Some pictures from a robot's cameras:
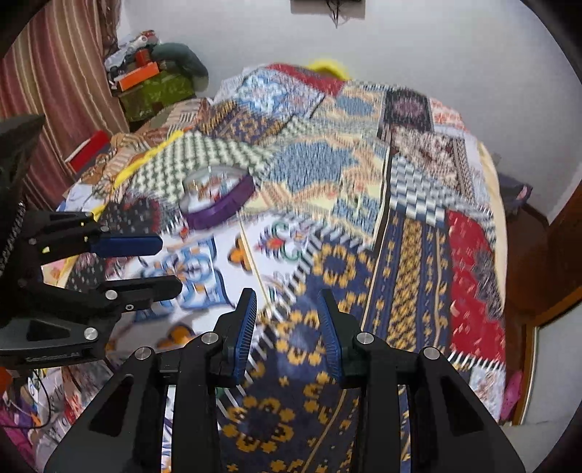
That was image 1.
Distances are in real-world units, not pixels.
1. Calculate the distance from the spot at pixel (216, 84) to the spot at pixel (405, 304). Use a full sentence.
distance from the spot at pixel (216, 84) to the spot at pixel (405, 304) is roughly 180.7 cm
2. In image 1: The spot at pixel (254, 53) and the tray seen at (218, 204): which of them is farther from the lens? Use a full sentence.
From the camera's viewpoint, the farther of the spot at pixel (254, 53) and the tray seen at (218, 204) is the spot at pixel (254, 53).
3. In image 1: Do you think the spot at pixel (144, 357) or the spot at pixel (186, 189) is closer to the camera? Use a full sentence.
Comparing how far the spot at pixel (144, 357) and the spot at pixel (186, 189) are from the camera, the nearer is the spot at pixel (144, 357).
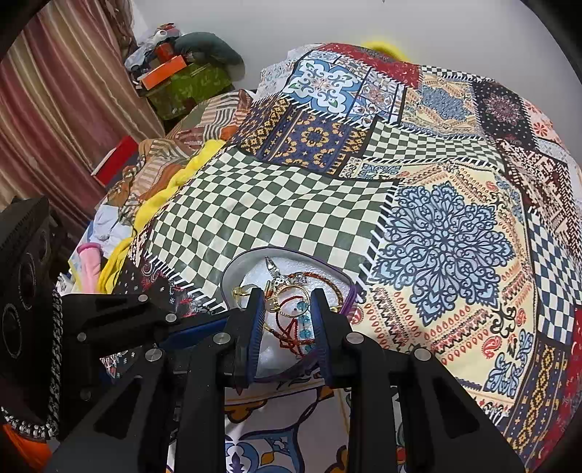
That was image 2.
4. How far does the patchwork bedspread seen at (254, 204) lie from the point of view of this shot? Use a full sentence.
From where the picture was taken, the patchwork bedspread seen at (254, 204) is about 24.2 cm away.
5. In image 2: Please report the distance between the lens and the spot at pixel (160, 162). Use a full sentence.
The spot at pixel (160, 162) lies at roughly 65.9 cm from the camera.
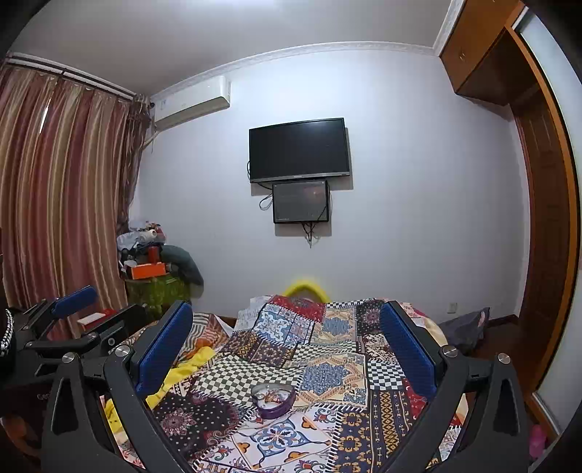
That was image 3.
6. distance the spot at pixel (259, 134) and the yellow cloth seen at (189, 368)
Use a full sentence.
The actual distance between the spot at pixel (259, 134) and the yellow cloth seen at (189, 368) is close to 157.1 cm.
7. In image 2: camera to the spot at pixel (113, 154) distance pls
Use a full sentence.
Measured from the camera, the spot at pixel (113, 154) is 80.2 cm away.
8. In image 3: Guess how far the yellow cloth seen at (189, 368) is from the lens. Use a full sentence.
The yellow cloth seen at (189, 368) appears at a camera distance of 57.7 cm.
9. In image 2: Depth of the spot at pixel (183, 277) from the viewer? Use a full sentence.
The photo places the spot at pixel (183, 277) at a depth of 21.8 cm.
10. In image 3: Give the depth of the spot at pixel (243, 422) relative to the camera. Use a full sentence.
The camera is separated from the spot at pixel (243, 422) by 34.8 cm.
